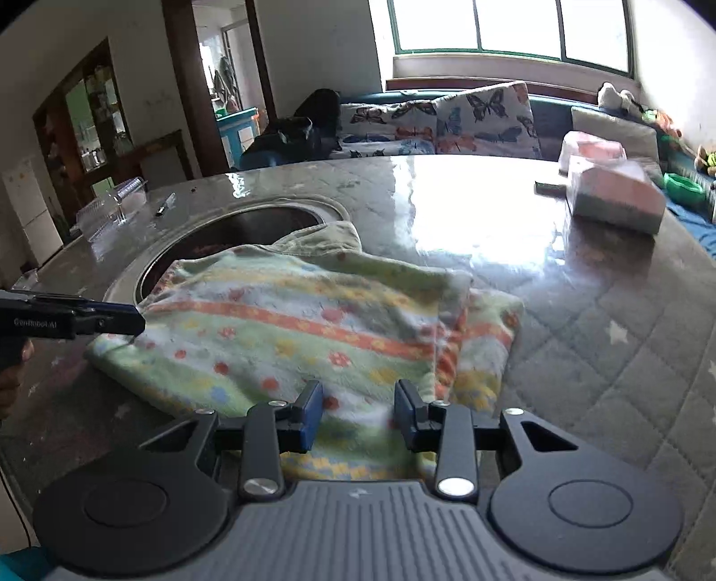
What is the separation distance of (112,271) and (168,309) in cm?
24.5

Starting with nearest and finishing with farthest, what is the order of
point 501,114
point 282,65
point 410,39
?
point 501,114 → point 282,65 → point 410,39

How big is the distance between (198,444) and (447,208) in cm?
36.0

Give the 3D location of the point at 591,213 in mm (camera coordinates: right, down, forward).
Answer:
(267, -111, 301)

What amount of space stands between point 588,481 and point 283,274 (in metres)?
0.237

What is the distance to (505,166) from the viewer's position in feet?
1.544

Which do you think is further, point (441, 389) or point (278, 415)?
point (441, 389)

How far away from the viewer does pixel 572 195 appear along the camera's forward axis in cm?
31.9

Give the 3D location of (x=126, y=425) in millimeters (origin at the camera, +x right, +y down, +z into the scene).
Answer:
(-162, 81, 181)

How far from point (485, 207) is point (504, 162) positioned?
0.222 metres

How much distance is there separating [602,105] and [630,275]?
6.832 ft

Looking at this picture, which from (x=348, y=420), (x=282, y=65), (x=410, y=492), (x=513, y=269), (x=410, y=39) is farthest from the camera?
(x=410, y=39)

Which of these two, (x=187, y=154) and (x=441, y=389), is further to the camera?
(x=187, y=154)

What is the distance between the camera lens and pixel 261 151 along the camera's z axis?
146.4cm

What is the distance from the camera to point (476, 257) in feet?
0.903

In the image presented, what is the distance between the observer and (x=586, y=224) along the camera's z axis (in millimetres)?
303

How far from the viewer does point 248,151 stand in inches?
58.95

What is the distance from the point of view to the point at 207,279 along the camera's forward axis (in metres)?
0.267

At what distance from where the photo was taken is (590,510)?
0.038m

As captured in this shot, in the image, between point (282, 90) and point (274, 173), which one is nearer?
point (274, 173)

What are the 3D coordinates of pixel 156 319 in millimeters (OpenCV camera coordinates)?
(-173, 8, 250)

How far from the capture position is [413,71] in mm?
2095

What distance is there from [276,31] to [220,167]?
1.344 m
